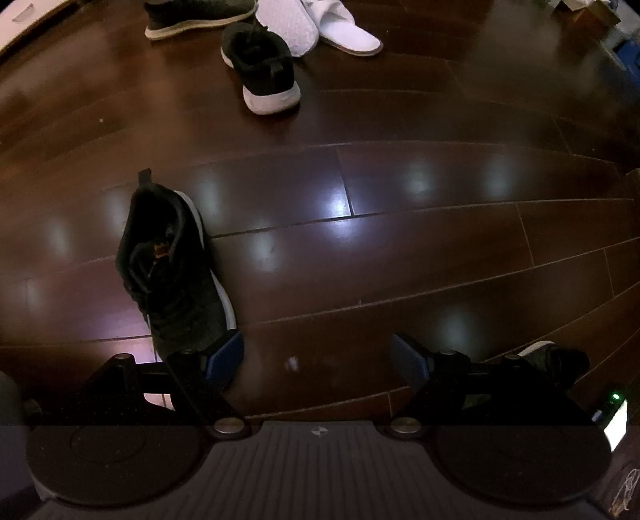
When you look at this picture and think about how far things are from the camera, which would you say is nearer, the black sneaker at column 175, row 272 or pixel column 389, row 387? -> The black sneaker at column 175, row 272
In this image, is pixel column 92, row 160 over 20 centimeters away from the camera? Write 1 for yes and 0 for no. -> 1
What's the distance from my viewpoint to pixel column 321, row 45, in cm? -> About 44.5 centimeters
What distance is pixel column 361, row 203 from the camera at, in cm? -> About 39.5 centimeters
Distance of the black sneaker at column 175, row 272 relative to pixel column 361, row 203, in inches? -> About 9.8 inches
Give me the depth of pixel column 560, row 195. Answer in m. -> About 0.435 meters
